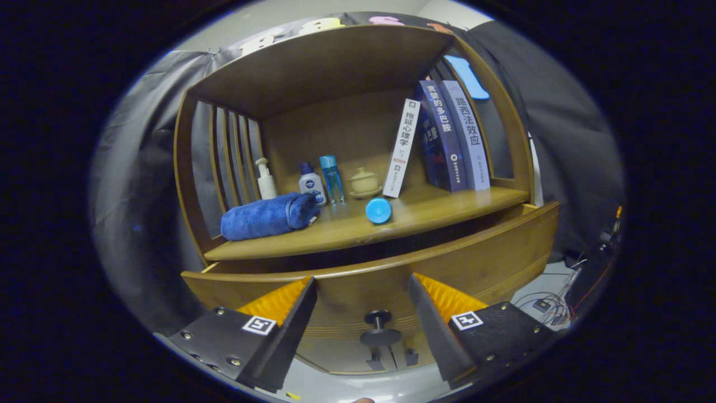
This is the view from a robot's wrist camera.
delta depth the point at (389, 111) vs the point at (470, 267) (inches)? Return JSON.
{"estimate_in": 13.0}
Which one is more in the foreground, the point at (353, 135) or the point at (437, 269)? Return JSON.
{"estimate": "point at (437, 269)"}
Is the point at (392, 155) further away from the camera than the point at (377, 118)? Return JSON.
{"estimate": false}
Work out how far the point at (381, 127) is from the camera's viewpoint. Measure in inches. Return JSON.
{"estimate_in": 19.3}
